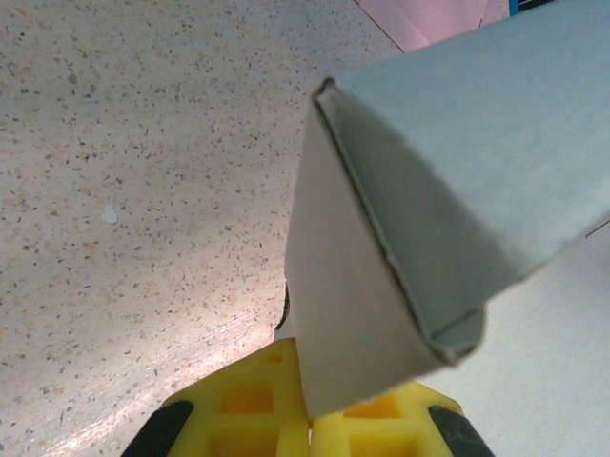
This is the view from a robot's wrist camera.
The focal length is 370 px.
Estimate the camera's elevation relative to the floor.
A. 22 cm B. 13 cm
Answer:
A
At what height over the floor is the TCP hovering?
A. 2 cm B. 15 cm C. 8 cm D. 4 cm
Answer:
B
